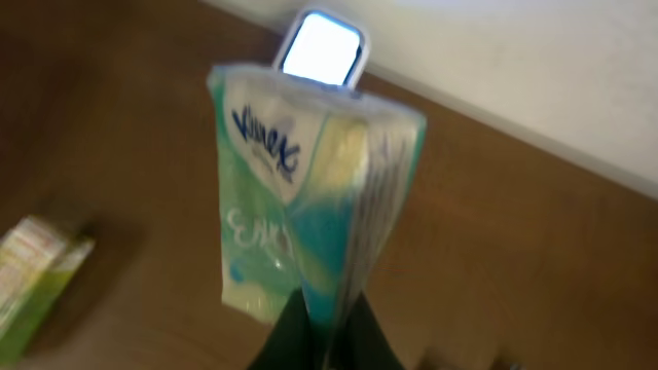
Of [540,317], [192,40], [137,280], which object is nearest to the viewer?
[137,280]

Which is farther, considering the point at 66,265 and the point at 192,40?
the point at 192,40

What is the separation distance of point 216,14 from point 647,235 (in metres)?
0.634

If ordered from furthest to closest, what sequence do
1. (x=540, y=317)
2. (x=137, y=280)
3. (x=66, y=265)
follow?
(x=540, y=317) > (x=137, y=280) > (x=66, y=265)

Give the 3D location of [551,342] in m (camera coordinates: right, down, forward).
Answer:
(0.257, 0.181, 0.376)

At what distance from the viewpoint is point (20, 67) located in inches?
15.79

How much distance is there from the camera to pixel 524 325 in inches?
14.91

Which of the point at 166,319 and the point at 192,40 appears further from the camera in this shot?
the point at 192,40

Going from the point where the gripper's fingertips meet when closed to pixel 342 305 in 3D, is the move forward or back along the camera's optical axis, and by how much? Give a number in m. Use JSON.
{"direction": "back", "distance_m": 0.020}

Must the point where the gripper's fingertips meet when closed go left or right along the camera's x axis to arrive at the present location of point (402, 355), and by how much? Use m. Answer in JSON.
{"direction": "right", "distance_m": 0.082}

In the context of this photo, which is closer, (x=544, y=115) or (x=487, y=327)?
(x=487, y=327)

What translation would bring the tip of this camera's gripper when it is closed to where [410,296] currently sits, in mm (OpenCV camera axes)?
(95, 92, 280)

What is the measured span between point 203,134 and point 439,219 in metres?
0.303

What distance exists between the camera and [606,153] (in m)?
0.423

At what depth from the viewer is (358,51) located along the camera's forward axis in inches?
13.87

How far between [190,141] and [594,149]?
50.9 centimetres

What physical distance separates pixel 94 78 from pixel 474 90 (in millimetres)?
473

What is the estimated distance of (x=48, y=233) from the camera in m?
0.308

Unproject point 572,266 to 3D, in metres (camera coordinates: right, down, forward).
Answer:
(0.300, 0.101, 0.403)

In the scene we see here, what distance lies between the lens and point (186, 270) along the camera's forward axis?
0.358 metres

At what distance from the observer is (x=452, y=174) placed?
420 mm

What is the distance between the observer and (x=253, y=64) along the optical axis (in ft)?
1.422

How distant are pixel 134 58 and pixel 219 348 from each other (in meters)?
0.364

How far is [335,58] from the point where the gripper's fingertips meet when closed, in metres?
0.309

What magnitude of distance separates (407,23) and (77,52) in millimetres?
404

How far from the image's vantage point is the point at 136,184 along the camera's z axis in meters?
0.377

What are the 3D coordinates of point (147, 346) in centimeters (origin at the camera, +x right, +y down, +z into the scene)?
(-18.1, 16.5, 33.5)
